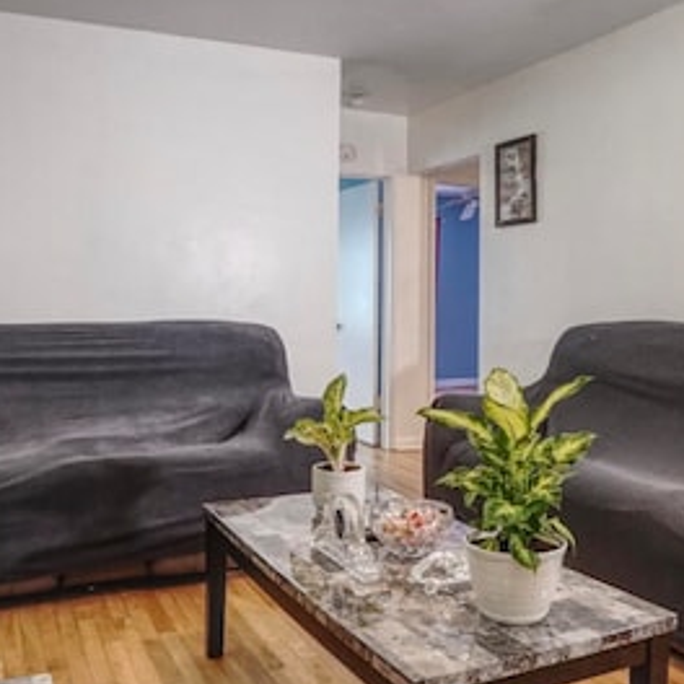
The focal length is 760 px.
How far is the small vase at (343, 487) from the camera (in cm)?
204.7
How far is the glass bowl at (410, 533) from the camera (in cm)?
174.7
